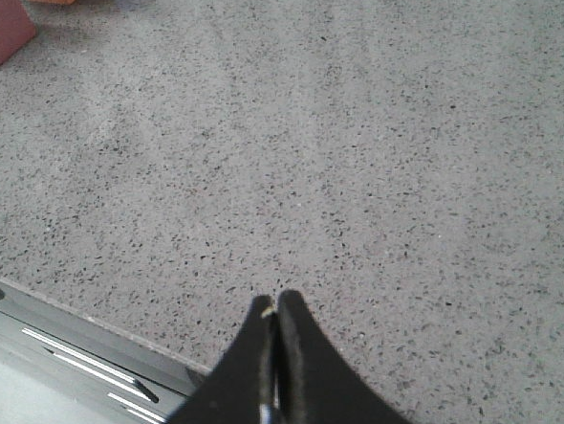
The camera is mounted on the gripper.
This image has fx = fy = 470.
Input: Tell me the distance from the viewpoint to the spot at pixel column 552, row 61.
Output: 316 mm.
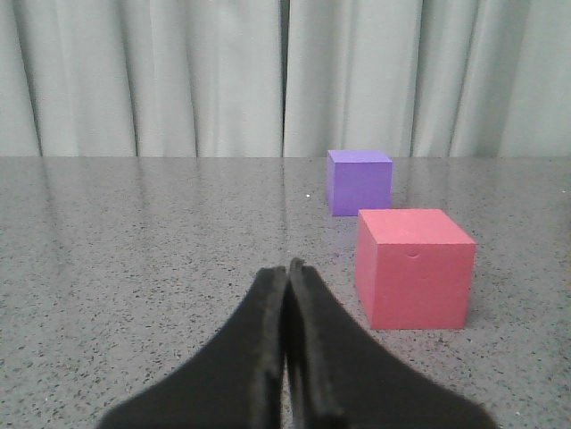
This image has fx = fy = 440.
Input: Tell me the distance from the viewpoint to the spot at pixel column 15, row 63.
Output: 640 mm.
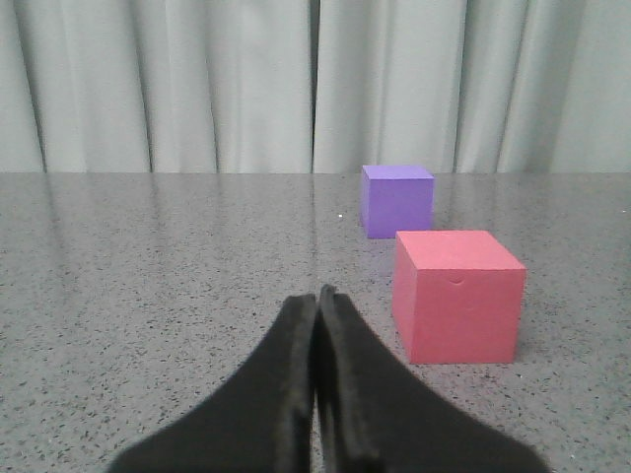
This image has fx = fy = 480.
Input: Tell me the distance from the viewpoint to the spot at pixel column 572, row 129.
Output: 717 mm.
